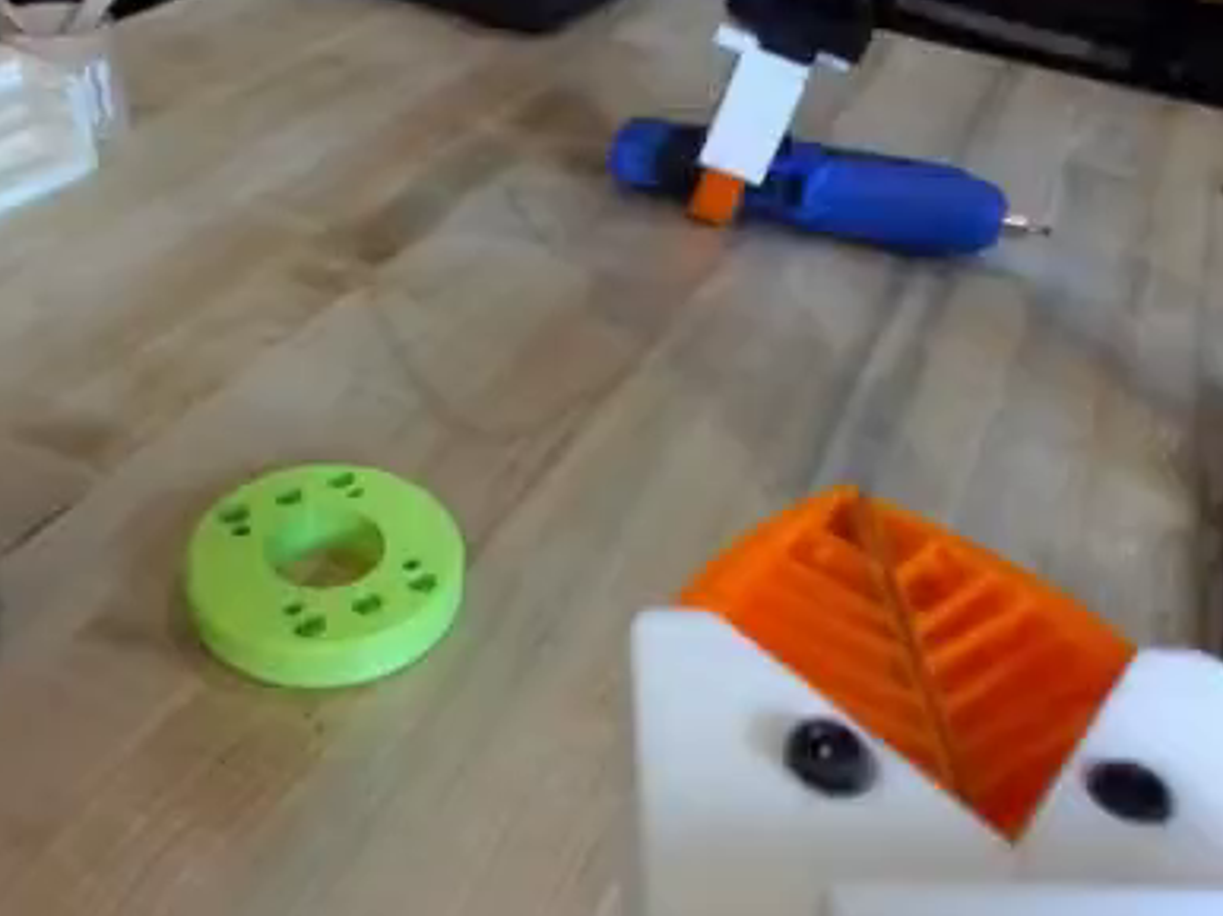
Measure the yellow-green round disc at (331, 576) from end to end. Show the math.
Actual span ≈ 8.6 cm
Opposite edges: (185, 576), (464, 576)
Span in the image = 464 - 185 = 279 px
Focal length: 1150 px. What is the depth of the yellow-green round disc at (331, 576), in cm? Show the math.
Distance from the camera = focal length · actual span / span in the image = 1150 · 8.6 / 279 = 35.4 cm
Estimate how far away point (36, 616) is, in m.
0.36
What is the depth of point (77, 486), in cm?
41.3
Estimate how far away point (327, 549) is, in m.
0.39
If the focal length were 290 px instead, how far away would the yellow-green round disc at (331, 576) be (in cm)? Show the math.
Distance from the camera = focal length · actual span / span in the image = 290 · 8.6 / 279 = 8.9 cm
